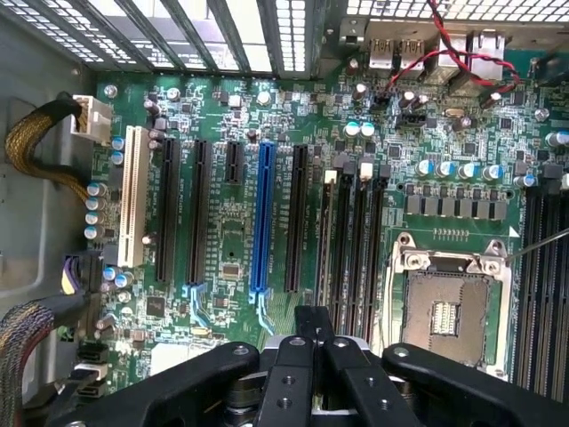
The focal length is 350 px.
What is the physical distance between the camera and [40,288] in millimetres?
200

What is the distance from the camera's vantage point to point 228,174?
0.702 feet

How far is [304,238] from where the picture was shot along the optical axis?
220mm

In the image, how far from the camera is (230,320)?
0.735 feet

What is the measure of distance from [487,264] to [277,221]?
129 mm

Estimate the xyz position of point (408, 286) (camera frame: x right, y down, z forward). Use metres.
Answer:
(0.077, 0.043, 0.215)

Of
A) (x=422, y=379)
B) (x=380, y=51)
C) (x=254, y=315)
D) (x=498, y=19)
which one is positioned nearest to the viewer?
(x=422, y=379)

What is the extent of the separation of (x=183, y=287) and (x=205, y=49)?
14.1 centimetres

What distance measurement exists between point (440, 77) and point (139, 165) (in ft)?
0.615

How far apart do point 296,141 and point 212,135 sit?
5.4 cm

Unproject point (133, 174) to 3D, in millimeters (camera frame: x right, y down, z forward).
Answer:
(-91, -26, 211)

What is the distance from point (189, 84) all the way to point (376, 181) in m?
0.133

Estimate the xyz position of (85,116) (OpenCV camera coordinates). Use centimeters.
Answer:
(-11.4, -5.8, 19.9)

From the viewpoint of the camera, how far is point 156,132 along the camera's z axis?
0.214 metres

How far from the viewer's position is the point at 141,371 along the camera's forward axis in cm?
22.8

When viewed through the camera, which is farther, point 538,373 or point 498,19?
point 538,373

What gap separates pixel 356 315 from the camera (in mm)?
217

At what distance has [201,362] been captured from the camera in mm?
97

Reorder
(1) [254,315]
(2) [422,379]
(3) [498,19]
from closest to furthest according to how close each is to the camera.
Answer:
(2) [422,379], (3) [498,19], (1) [254,315]

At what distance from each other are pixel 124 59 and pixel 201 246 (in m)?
0.122

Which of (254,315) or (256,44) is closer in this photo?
(256,44)

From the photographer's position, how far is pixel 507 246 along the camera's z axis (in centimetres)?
21.4

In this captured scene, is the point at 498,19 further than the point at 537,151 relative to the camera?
No
